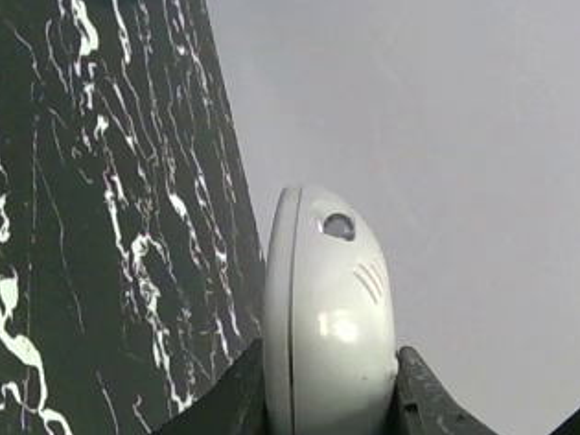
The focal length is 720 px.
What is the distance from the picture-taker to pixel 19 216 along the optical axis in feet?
1.145

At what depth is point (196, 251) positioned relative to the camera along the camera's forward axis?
550 millimetres

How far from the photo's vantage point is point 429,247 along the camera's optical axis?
2.416ft

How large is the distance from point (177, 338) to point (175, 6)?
297 millimetres

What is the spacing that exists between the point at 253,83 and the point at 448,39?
0.669 ft

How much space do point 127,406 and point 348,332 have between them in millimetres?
324

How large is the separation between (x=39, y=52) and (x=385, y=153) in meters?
0.414

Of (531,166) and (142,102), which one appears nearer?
(142,102)

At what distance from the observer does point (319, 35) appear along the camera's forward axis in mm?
751

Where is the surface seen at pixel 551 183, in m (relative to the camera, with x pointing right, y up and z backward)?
(0.262, 0.034, -0.706)

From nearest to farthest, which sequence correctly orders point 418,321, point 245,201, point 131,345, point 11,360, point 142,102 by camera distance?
point 11,360, point 131,345, point 142,102, point 245,201, point 418,321

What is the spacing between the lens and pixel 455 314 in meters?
0.734

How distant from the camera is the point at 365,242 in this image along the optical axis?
0.390 feet

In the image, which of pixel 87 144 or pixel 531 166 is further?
pixel 531 166

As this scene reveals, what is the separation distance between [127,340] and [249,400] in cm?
32.4

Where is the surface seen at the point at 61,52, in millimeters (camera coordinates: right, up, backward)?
(-129, 93, -424)

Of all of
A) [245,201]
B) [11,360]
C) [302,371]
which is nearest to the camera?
[302,371]

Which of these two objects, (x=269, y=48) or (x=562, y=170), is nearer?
(x=562, y=170)

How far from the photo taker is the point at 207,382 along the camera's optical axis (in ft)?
1.687

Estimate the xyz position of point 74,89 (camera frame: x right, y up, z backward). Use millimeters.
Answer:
(-123, 73, -428)

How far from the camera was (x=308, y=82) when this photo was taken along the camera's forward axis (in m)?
0.755

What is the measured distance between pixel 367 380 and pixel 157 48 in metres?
0.496

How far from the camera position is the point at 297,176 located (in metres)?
0.762
